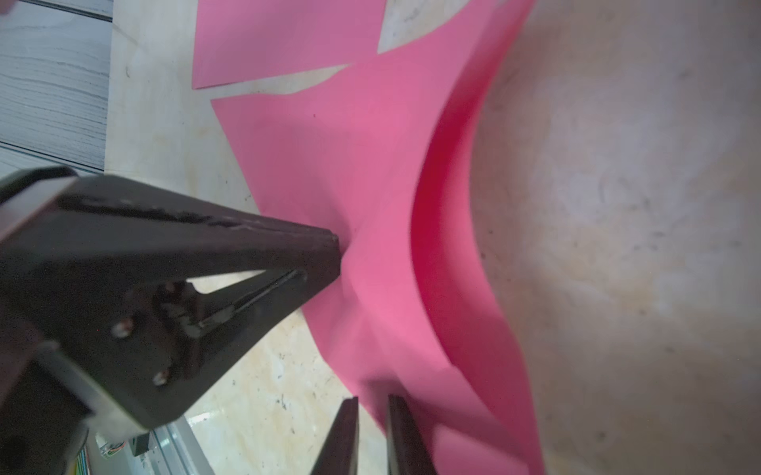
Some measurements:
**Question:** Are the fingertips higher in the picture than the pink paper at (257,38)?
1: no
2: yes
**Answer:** 1

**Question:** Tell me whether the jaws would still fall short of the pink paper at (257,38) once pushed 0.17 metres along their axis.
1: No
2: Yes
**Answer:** 1

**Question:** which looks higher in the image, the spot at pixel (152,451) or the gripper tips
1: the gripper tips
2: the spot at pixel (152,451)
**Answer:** 1

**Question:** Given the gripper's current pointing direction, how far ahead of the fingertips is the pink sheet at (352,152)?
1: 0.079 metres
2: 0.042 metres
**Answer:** 2

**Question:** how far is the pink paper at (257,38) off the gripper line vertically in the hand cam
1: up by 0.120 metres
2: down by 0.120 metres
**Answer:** 1

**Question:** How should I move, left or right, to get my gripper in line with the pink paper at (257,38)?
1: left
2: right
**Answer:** 1

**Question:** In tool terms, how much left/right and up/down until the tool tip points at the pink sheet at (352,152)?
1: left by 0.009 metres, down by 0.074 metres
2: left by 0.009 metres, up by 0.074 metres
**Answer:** 2

